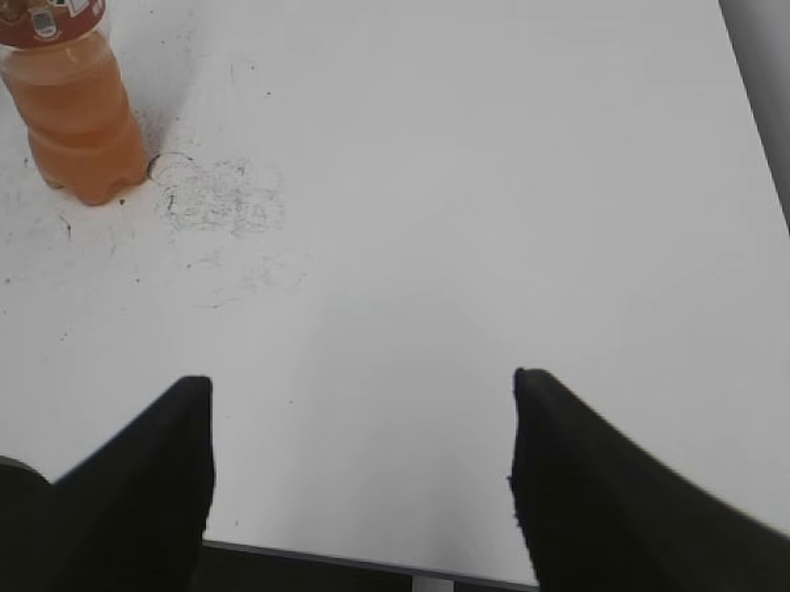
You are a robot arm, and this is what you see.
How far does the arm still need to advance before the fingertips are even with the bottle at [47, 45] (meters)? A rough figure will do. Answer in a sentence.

The forward distance from the fingertips along the approach axis to the bottle at [47, 45] is 0.21 meters.

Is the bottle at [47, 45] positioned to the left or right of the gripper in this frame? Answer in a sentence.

For alignment with the bottle at [47, 45], the direction of travel is left.

